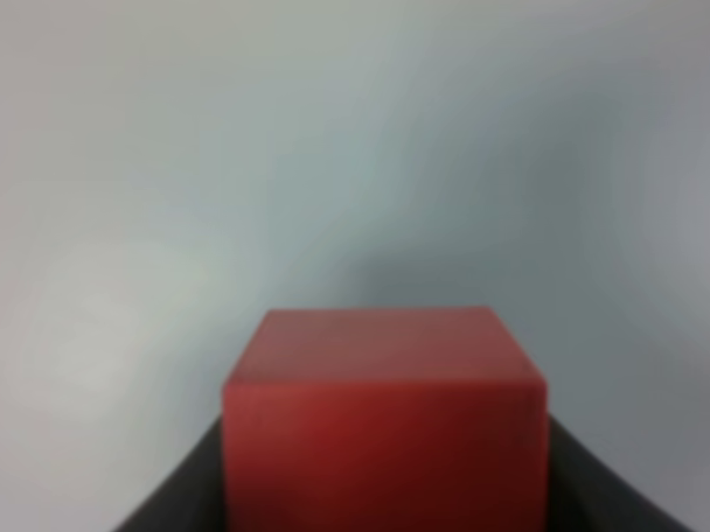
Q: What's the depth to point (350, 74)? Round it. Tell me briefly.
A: The picture puts point (350, 74) at a depth of 17 cm.
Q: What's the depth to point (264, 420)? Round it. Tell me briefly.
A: The picture puts point (264, 420) at a depth of 10 cm.
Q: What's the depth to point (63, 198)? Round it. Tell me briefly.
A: The picture puts point (63, 198) at a depth of 17 cm.
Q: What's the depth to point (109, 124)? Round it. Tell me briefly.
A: The picture puts point (109, 124) at a depth of 17 cm.
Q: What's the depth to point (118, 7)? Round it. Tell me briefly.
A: The picture puts point (118, 7) at a depth of 17 cm.
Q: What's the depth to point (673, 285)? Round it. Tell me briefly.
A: The picture puts point (673, 285) at a depth of 18 cm.
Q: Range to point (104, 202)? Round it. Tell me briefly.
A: The camera's distance to point (104, 202) comes out to 17 cm.
